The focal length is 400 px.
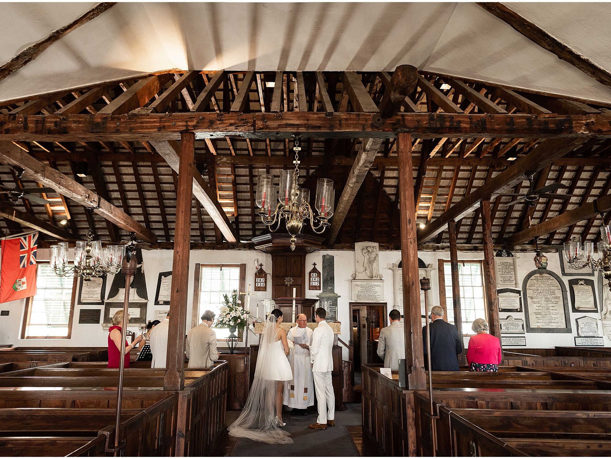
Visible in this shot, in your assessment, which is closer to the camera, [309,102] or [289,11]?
[289,11]

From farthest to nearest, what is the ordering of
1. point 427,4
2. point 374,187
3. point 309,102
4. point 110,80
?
point 374,187, point 309,102, point 110,80, point 427,4

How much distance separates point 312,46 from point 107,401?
4313 millimetres

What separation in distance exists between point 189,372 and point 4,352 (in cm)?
558

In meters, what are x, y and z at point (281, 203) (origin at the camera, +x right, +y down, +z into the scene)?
(-0.27, -0.30, 4.58)

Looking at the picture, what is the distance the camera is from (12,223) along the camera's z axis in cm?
1074

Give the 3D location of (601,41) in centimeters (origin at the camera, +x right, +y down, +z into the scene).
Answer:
(267, -170, 374)

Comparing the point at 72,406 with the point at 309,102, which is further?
the point at 309,102

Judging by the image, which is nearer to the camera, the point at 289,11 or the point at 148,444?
the point at 148,444

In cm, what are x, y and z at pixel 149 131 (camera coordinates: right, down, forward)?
(-169, -106, 434)

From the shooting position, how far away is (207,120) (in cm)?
439

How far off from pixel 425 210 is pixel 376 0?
784cm

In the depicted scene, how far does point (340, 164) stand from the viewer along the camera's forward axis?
9891 mm

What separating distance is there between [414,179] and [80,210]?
9.12 m

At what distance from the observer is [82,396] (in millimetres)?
3387

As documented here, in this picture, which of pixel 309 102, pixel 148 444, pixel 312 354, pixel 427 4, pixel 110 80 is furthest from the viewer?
pixel 309 102

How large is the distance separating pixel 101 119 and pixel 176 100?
4.59m

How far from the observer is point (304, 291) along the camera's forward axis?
10872 mm

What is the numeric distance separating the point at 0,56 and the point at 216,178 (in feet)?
20.7

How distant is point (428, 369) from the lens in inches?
132

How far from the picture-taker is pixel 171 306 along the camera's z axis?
3.93 metres

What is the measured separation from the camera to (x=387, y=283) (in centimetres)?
1123

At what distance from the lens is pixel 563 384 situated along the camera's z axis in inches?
174
